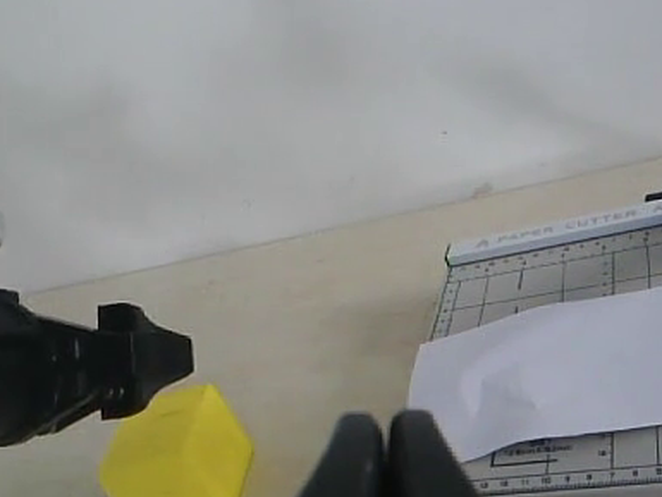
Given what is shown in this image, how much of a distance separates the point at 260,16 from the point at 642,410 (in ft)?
1.465

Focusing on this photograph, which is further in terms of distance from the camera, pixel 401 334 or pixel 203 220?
pixel 203 220

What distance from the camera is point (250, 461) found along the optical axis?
550mm

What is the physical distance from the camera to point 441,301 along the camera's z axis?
0.544m

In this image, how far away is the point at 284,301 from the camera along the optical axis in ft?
2.356

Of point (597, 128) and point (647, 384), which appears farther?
point (597, 128)

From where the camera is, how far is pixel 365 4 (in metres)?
0.656

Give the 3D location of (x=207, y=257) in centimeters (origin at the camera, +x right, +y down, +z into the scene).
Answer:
(-12.5, 0.9, 86.7)

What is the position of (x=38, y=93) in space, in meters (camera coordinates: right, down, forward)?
(-0.268, -0.143, 0.806)

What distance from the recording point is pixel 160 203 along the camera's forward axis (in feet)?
2.767

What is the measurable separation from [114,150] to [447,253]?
38.4cm

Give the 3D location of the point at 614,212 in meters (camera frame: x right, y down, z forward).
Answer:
(0.182, -0.023, 0.533)

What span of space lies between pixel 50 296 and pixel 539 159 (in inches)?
22.07

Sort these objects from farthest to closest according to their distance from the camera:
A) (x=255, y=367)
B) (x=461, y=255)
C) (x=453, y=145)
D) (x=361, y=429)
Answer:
(x=453, y=145) → (x=255, y=367) → (x=461, y=255) → (x=361, y=429)

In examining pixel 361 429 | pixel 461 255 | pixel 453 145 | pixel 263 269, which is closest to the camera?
pixel 361 429

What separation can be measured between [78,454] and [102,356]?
24.7 centimetres

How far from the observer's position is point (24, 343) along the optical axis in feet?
1.325

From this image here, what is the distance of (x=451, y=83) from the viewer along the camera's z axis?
0.673 meters

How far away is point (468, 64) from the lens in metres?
0.658

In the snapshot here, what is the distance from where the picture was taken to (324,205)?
2.571 feet

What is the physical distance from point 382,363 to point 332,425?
0.192 ft

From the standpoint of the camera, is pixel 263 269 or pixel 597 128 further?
pixel 263 269

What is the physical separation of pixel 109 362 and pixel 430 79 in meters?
0.359
